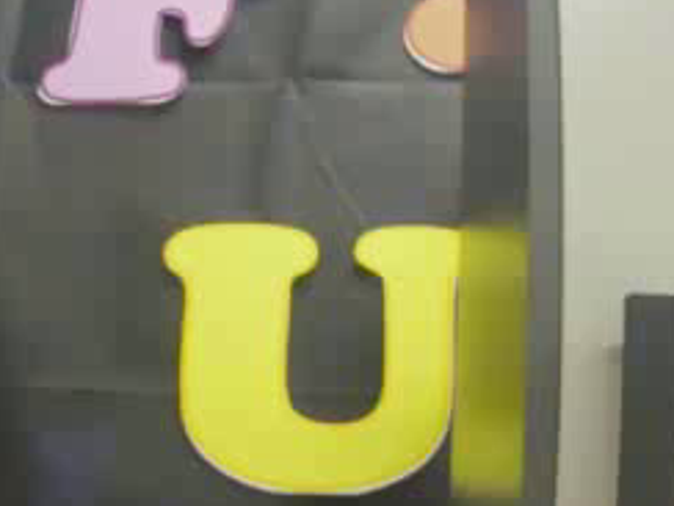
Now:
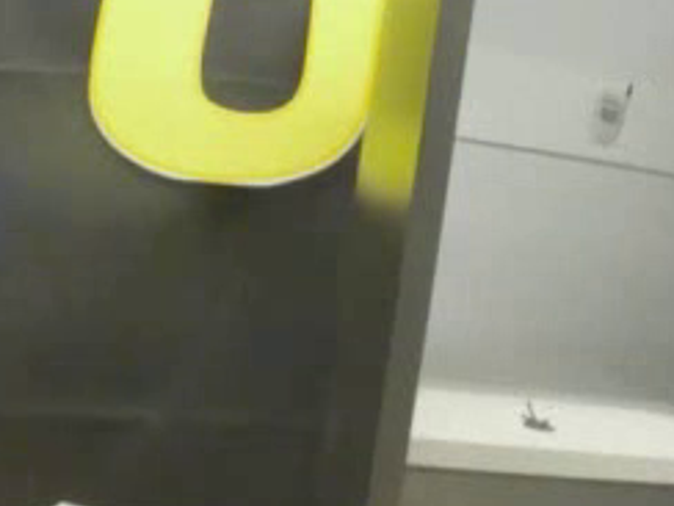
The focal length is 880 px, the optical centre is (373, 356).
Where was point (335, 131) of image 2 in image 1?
[421, 434]
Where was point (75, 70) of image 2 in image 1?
[166, 388]
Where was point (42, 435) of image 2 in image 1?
out of view
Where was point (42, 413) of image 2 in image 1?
out of view
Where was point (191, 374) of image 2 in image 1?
out of view
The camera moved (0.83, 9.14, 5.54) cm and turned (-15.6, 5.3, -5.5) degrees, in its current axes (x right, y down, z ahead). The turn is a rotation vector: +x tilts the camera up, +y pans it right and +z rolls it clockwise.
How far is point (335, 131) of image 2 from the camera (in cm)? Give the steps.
Match in image 1: (421, 434)
Lens distortion: too large to triangulate
Depth: about 85.6 cm
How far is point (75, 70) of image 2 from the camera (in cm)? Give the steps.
Match in image 1: (166, 388)
Lens distortion: too large to triangulate
Depth: about 82.9 cm
